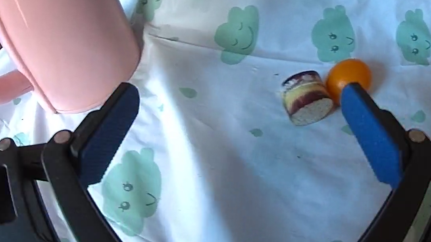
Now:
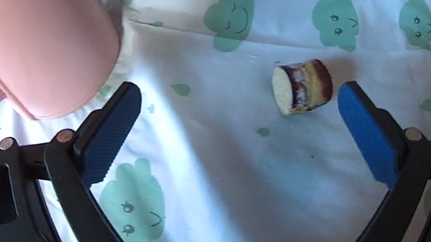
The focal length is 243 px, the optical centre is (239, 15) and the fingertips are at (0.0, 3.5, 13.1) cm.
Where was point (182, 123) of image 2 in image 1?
[185, 120]
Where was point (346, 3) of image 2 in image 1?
[344, 23]
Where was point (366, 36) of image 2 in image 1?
[362, 53]
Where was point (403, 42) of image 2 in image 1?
[399, 58]
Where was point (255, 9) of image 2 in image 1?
[260, 28]
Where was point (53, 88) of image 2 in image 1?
[76, 86]
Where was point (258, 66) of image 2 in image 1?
[259, 77]
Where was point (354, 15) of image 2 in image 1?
[351, 33]
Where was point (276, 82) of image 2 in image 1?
[273, 91]
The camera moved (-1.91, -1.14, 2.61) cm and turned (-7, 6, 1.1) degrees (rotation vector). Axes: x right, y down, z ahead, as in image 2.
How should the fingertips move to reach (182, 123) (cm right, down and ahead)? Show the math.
Same point in image 1: (185, 120)
Lens distortion: significant, but it mostly cancels in the depth
With the camera's turn undone = (185, 120) rotated by (7, -6, -1.1) degrees = (162, 90)
Parallax in y = 90 - 123 = -33 px
Pixels from centre = 90 - 15 = 75 px
Depth = (focal length * move down - pixels from centre * move ahead) / parallax = (243 * (-1.14) - 75 * 2.61) / (-33) = (-277.02 - 195.75) / (-33) = -472.77 / (-33) = 14.3 cm
Right of the camera ~ -3.7 cm
Down from the camera ~ 7.0 cm
From the fingertips = (right, down, depth) - fingertips = (-3.7, 7.0, 14.3) - (0.0, 3.5, 13.1) = (-3.7, 3.5, 1.2) cm
Between the fingers? no
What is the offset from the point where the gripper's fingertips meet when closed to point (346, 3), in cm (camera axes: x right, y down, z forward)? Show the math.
Same point in image 1: (344, 23)
Lens distortion: small
With the camera's turn undone = (344, 23) rotated by (7, -6, -1.1) degrees = (315, -8)
Parallax in x = 315 - 346 = -31 px
Pixels from centre = 315 - 239 = 76 px
Depth = (focal length * move right - pixels from centre * move ahead) / parallax = (243 * (-1.91) - 76 * 2.61) / (-31) = (-464.13 - 198.36) / (-31) = -662.49 / (-31) = 21.4 cm
Right of the camera ~ 10.1 cm
Down from the camera ~ -1.1 cm
From the fingertips = (right, down, depth) - fingertips = (10.1, -1.1, 21.4) - (0.0, 3.5, 13.1) = (10.1, -4.6, 8.3) cm
Between the fingers? no
